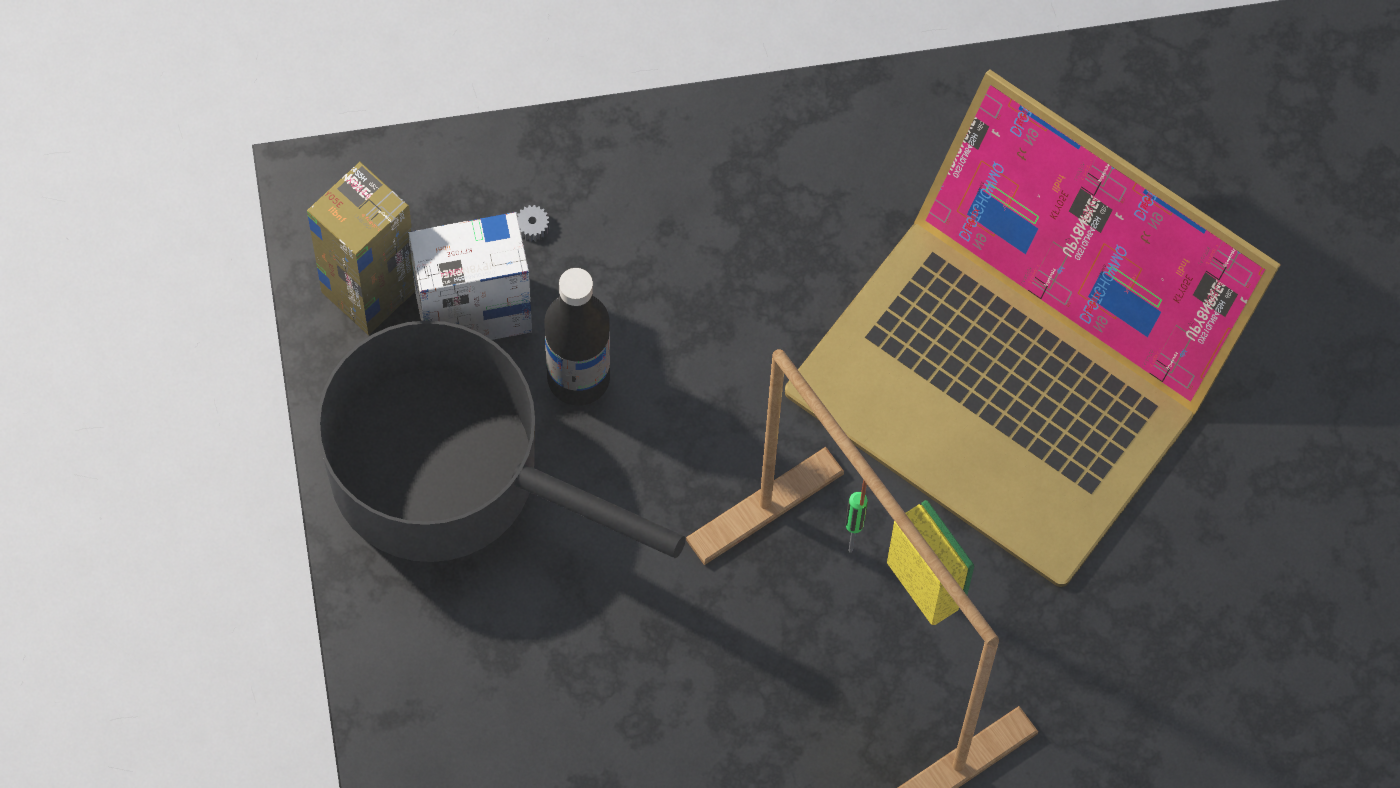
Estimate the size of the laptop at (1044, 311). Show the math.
Physical size ≈ 36.4 cm
Opposite edges: (923, 492), (1139, 170)
Size in pixels = sqrt((1139 - 923)^2 + (492 - 170)^2) = 388 px
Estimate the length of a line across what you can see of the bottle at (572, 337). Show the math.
Physical size ≈ 5.9 cm
Opposite edges: (545, 337), (609, 337)
Size in pixels = 609 - 545 = 64 px
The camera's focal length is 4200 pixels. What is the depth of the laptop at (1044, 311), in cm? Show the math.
Depth = focal length * physical size / size in pixels = 4200 * 36.4 / 388 = 394.0 cm
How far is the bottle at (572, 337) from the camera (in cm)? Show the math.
Depth = focal length * physical size / size in pixels = 4200 * 5.9 / 64 = 387.2 cm
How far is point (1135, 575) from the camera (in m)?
3.926
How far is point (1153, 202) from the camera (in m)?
3.873
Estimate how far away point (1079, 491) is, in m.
3.943
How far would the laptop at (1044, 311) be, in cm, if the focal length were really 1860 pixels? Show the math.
Depth = focal length * physical size / size in pixels = 1860 * 36.4 / 388 = 174.5 cm
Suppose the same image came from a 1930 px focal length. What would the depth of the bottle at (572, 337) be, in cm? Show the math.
Depth = focal length * physical size / size in pixels = 1930 * 5.9 / 64 = 177.9 cm
